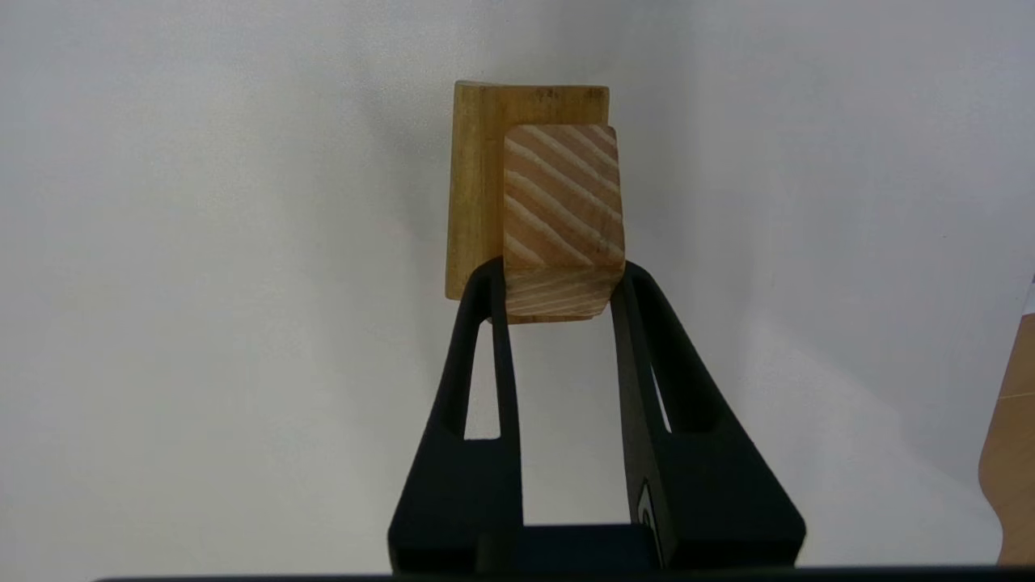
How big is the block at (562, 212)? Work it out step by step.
Real span ≈ 4.5 cm
Edge pixels: (560, 124), (565, 320)
Span in pixels = √((565 − 560)² + (320 − 124)²) = 196 px
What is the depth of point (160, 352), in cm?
18.7
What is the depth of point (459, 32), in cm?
15.1
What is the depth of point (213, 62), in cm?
15.0
